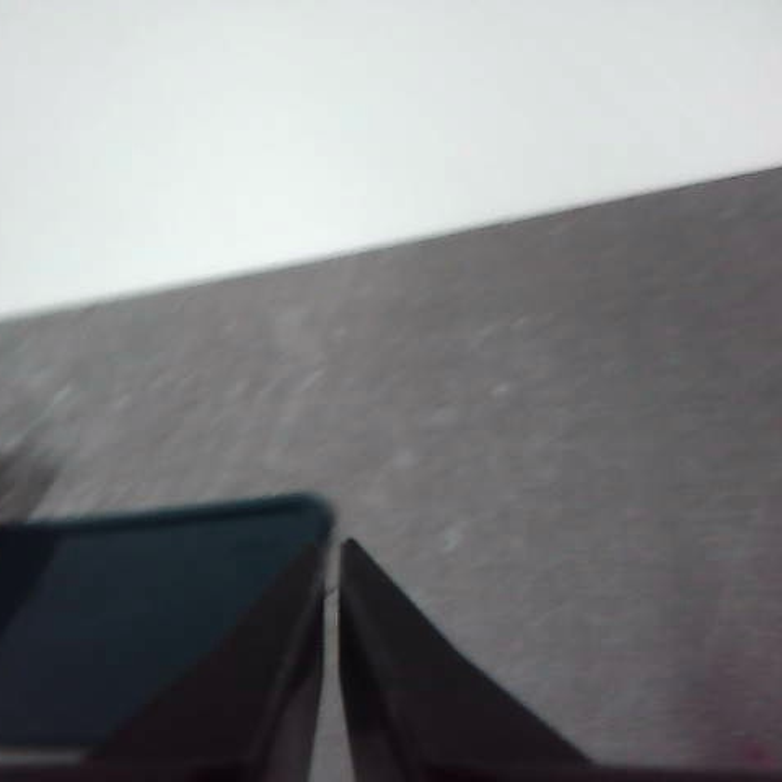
Operator: What's the horizontal offset of the black tray at (105, 626) from the tool tip in this view?
1) 12.9 cm to the right
2) 12.9 cm to the left
Robot: 2) 12.9 cm to the left
Operator: To aim at the black tray at (105, 626), must I shift up or down in what my camera sees?
1) up
2) down
Robot: 2) down
Operator: How far does the hand have to reach forward to get level with the black tray at (105, 626)?
1) 37.4 cm
2) 24.5 cm
3) 56.9 cm
Robot: 2) 24.5 cm
